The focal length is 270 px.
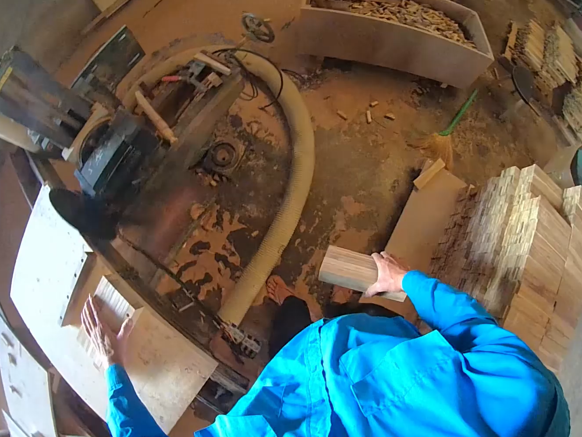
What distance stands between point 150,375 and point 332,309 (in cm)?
103.0

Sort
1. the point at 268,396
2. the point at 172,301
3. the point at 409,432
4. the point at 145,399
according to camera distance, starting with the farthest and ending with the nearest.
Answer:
1. the point at 172,301
2. the point at 145,399
3. the point at 268,396
4. the point at 409,432

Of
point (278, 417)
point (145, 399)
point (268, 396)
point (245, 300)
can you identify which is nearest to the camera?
point (278, 417)

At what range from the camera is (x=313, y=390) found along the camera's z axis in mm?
295

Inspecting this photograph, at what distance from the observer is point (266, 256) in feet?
4.775

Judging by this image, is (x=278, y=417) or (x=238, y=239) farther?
(x=238, y=239)

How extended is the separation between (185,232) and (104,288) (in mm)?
900

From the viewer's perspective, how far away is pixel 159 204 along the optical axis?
1.148 metres

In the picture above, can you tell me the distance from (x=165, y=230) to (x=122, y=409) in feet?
3.334

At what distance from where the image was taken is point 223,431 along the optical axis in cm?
23.7

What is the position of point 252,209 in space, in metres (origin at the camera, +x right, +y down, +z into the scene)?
(-0.216, -0.051, 1.524)

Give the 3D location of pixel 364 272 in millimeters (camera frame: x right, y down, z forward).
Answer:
(199, 148, 708)

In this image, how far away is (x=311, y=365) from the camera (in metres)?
0.360

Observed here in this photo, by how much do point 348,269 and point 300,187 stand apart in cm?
85.5

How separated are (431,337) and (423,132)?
66.31 inches

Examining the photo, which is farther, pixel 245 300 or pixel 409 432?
pixel 245 300

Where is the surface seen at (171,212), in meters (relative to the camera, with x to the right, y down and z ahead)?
(-0.596, -0.034, 1.258)

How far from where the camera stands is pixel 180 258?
4.821 ft

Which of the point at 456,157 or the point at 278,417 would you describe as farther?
the point at 456,157

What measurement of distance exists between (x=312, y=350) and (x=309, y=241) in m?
1.117

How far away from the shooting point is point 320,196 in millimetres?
1551

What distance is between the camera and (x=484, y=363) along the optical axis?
0.176 meters

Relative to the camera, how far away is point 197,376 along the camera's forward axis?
0.557m
